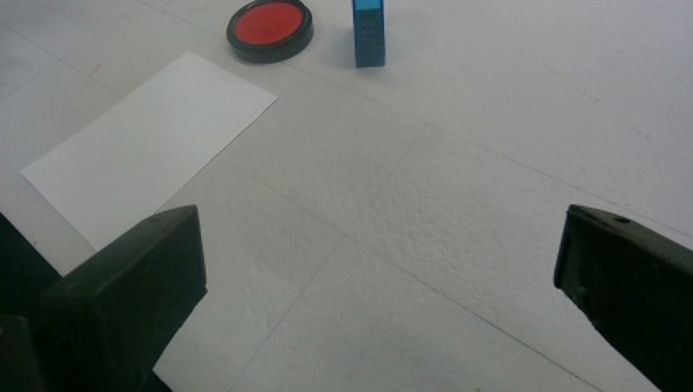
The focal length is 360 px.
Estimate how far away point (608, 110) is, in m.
0.22
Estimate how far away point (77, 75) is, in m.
0.29
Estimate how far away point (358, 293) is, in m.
0.18
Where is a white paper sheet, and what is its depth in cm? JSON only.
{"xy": [108, 175], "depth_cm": 23.4}
